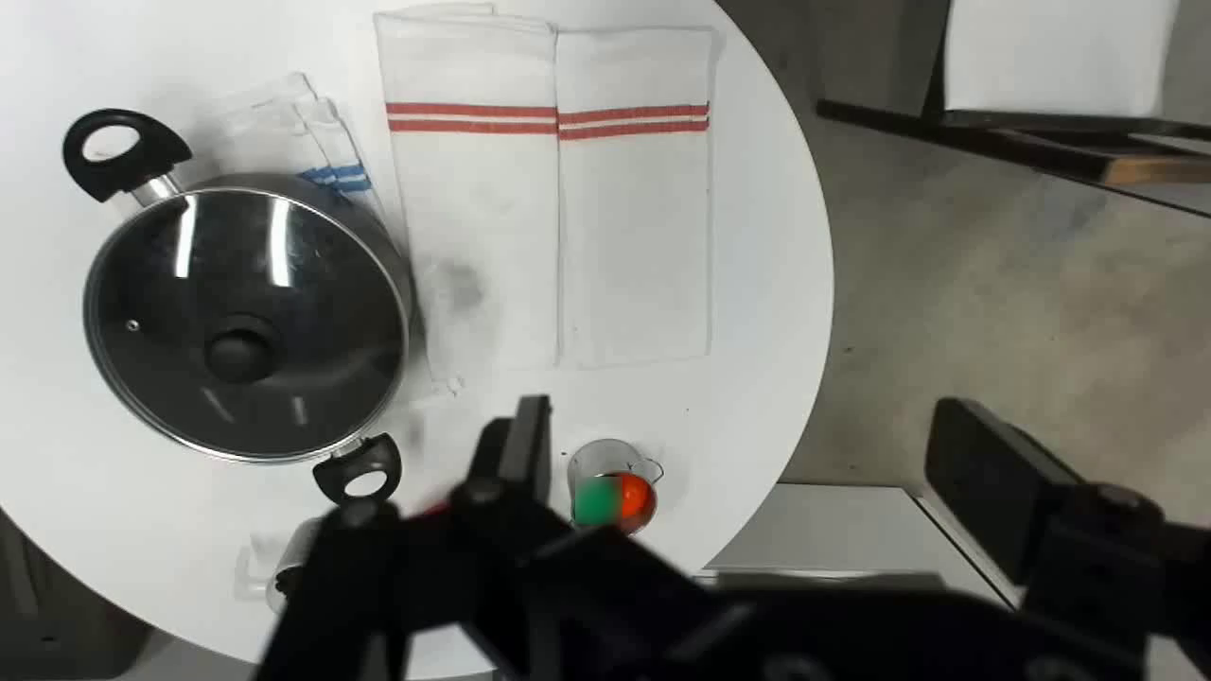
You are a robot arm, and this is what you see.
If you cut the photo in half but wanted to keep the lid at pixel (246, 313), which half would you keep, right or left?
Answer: left
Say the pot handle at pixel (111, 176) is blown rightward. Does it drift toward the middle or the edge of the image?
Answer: the middle
